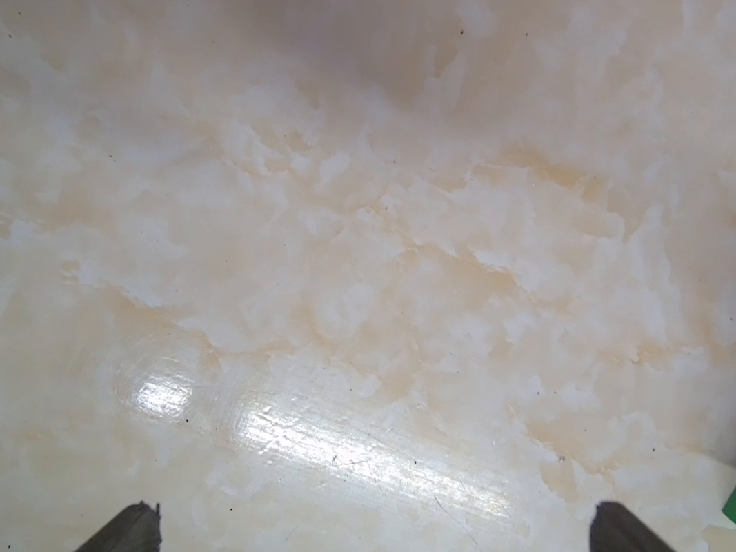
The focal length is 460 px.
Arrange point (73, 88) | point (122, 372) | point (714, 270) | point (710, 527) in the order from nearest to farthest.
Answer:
point (73, 88)
point (122, 372)
point (714, 270)
point (710, 527)

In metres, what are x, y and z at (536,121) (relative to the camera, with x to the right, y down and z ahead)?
(0.071, -0.061, 0.196)

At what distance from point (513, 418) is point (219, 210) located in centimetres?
16.0

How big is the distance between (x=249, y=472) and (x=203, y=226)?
105mm

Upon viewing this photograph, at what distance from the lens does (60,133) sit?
0.572 feet

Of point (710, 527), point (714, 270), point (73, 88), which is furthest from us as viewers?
point (710, 527)

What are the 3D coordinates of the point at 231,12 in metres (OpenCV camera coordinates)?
(-0.051, -0.093, 0.174)

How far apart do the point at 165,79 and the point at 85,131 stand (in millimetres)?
36

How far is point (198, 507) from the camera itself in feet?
0.69

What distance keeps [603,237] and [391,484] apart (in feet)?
0.47

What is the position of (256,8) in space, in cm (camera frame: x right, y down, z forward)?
(-4.2, -9.4, 17.5)

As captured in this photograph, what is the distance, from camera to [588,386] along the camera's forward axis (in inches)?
8.77

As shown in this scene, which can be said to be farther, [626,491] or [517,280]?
[626,491]

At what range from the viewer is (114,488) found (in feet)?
0.67

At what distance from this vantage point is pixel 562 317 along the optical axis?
8.43 inches

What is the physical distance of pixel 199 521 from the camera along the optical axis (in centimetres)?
21.1

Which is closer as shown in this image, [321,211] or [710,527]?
[321,211]

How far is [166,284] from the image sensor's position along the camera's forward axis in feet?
0.62

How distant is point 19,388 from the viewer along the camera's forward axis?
19.0 cm

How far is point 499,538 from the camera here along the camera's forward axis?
0.23 metres

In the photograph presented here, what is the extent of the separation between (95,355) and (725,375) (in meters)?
0.29

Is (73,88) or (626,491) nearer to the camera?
(73,88)

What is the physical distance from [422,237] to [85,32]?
14.7 cm
